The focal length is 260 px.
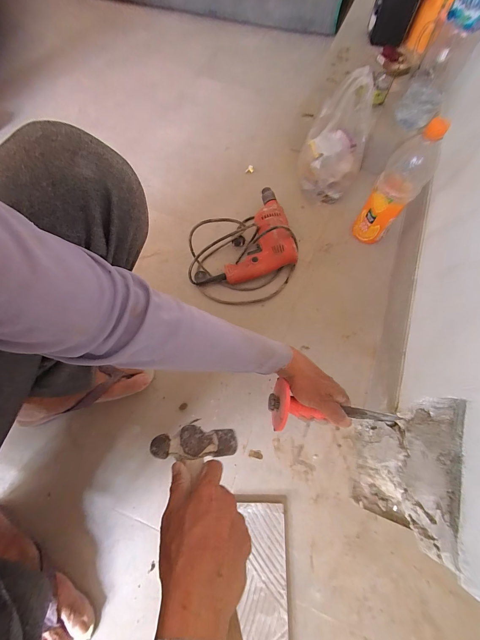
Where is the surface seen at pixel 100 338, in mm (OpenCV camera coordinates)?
(-131, 17, 245)

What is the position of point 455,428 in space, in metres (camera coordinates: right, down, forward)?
(0.235, 0.119, 0.284)

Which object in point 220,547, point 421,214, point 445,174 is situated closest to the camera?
point 220,547

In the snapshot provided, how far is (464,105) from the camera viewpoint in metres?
0.570

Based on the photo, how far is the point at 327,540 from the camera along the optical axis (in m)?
0.428

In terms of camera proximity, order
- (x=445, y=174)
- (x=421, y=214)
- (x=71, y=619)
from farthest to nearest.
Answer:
(x=421, y=214), (x=445, y=174), (x=71, y=619)

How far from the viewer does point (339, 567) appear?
41.4 centimetres

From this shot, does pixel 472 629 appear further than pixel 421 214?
No

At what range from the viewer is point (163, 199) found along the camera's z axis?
2.284 ft

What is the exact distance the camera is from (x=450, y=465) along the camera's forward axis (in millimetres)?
275

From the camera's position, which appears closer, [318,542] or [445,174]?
[318,542]

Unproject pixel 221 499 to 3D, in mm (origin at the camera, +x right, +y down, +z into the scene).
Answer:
(-19, 184, 266)

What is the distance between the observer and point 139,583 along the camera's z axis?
406 mm

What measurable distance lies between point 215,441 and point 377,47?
4.598 ft

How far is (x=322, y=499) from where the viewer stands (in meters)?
0.449

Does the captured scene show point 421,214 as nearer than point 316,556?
No

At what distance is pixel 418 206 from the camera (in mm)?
631

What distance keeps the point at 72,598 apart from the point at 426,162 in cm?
92.0

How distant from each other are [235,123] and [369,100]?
0.434 metres

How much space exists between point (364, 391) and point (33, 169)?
581mm

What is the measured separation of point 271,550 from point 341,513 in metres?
0.130

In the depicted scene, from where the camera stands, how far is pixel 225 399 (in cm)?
51.7

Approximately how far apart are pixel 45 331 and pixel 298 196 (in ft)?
2.287
